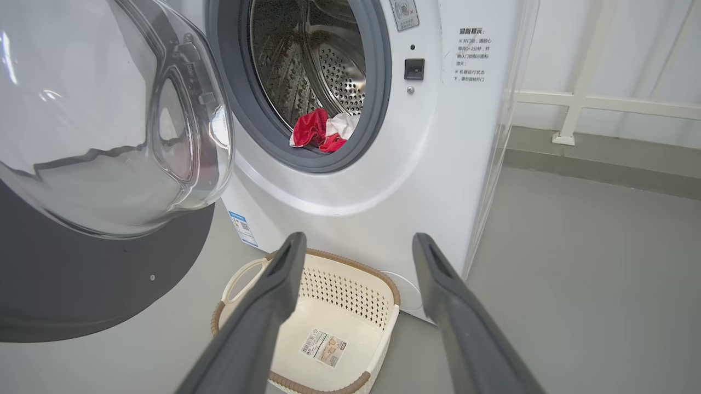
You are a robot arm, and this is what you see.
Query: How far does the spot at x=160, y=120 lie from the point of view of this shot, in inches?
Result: That's 10.7 inches.
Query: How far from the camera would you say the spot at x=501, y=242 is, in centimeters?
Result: Close to 69.2 centimeters.
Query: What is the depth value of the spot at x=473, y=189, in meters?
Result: About 0.323 meters.
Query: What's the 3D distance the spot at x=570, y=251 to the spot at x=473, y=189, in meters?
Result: 0.522 meters or so.
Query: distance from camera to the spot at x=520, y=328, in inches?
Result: Its depth is about 19.8 inches.
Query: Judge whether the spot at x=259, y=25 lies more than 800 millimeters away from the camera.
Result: no
